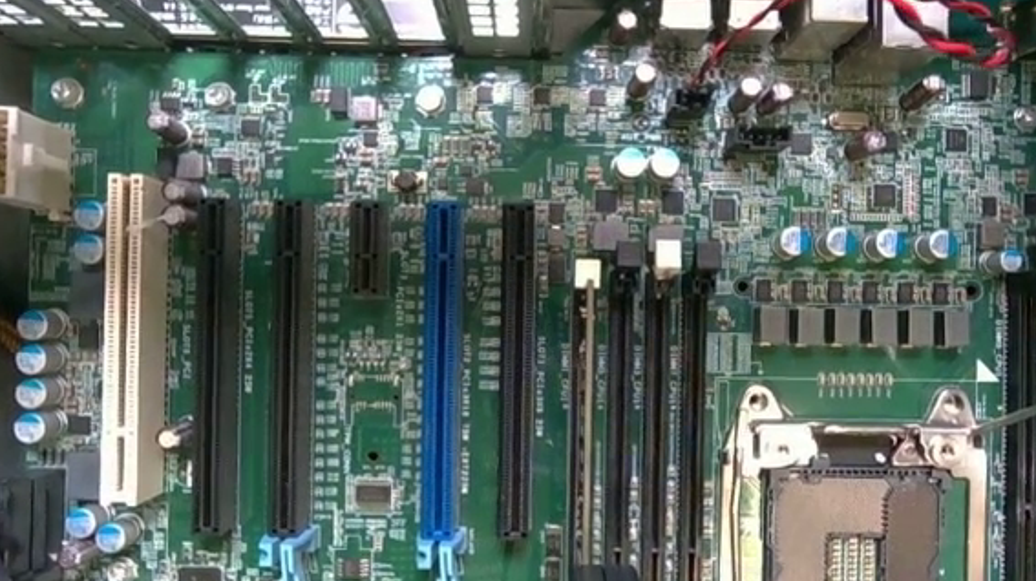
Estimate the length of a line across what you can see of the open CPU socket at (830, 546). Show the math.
Physical size ≈ 7.6 cm
Endpoints: (722, 545), (983, 548)
Size in the image = √((983 − 722)² + (548 − 545)²) = 261 px
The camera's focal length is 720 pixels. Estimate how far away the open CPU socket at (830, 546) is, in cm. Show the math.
Depth = focal length × physical size / size in the image = 720 × 7.6 / 261 = 21.0 cm
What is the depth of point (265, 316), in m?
0.200
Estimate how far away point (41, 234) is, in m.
0.197
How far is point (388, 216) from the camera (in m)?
0.200
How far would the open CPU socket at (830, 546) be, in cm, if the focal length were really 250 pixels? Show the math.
Depth = focal length × physical size / size in the image = 250 × 7.6 / 261 = 7.3 cm
